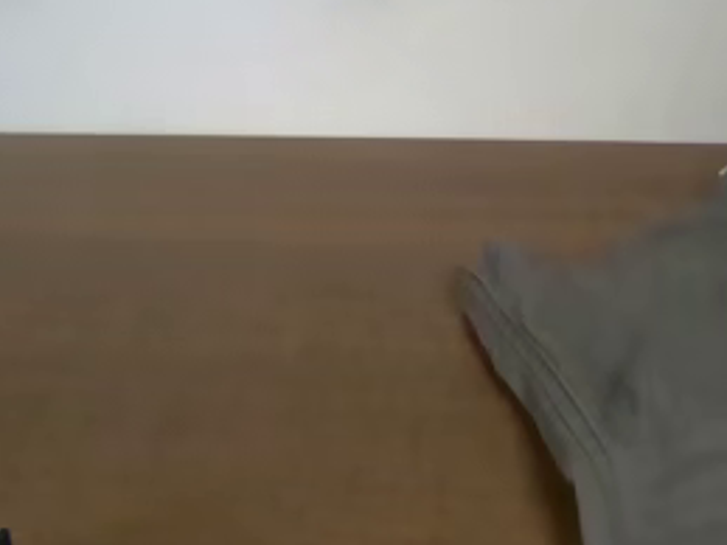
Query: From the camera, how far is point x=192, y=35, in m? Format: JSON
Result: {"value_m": 0.611}
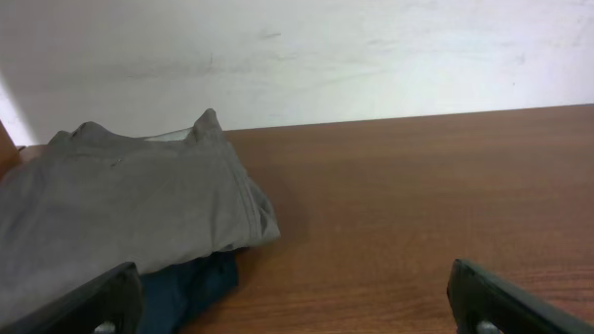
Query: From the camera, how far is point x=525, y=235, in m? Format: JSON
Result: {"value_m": 0.330}
